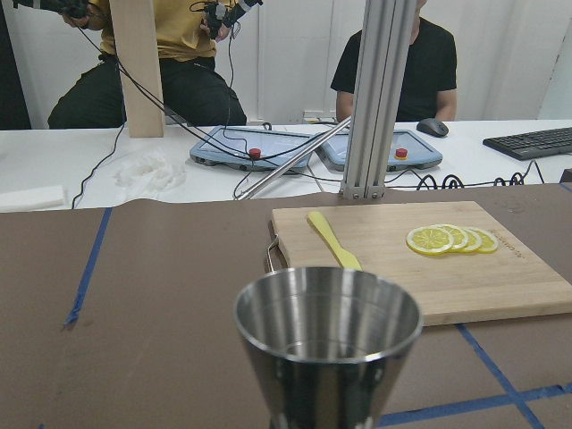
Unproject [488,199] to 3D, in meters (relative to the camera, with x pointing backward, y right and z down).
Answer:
(-0.707, 0.344, -0.029)

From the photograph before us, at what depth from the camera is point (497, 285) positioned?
478 millimetres

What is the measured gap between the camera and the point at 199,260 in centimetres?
52.3

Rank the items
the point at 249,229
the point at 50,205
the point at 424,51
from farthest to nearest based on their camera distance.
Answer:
the point at 424,51, the point at 50,205, the point at 249,229

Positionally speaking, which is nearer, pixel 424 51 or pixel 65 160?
pixel 65 160

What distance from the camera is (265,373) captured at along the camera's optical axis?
204 mm

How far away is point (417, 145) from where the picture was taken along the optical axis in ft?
3.72

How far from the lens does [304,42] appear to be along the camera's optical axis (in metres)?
2.38

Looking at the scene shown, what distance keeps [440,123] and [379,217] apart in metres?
0.85

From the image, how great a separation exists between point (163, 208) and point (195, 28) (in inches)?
42.10

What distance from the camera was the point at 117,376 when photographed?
1.210 feet

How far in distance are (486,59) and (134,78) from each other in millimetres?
2086

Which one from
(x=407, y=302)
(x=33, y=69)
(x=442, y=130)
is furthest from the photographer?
(x=33, y=69)

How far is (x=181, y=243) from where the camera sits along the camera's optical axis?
552 millimetres

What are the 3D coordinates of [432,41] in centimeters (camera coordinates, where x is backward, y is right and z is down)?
(-161.1, 56.5, -68.1)

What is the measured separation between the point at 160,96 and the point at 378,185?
74.5cm

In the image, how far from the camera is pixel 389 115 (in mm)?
613

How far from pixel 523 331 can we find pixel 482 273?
0.08 metres

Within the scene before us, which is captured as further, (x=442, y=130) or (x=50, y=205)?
(x=442, y=130)

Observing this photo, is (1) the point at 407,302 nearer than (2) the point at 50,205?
Yes

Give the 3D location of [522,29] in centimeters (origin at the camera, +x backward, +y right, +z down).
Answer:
(-224.3, 127.9, -101.9)

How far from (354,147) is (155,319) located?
0.38 metres

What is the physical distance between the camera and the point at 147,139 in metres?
1.16
